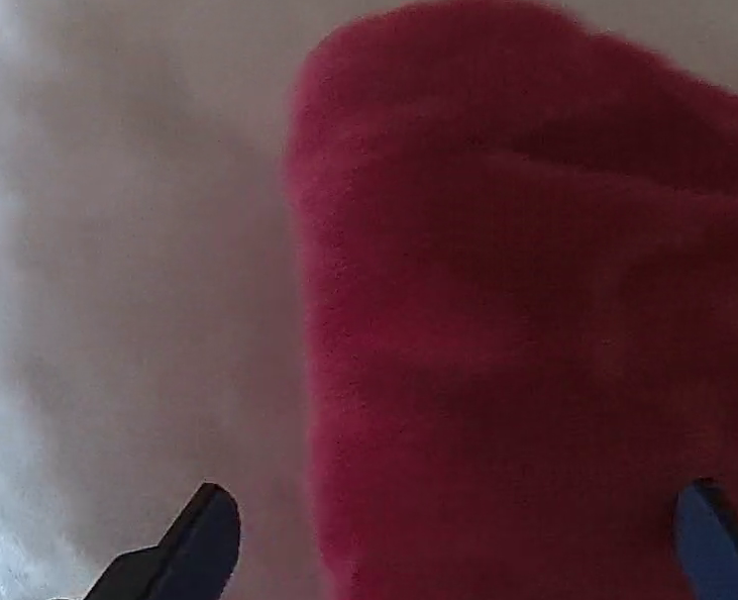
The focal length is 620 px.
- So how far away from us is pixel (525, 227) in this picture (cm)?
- 13.0 centimetres
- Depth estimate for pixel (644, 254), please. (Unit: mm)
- 129 millimetres
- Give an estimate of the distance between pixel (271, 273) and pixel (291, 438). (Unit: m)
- 0.049 metres
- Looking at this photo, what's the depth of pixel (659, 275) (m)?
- 0.128 metres
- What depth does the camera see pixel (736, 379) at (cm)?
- 12.4 centimetres
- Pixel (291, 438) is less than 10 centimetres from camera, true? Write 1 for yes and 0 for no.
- 0
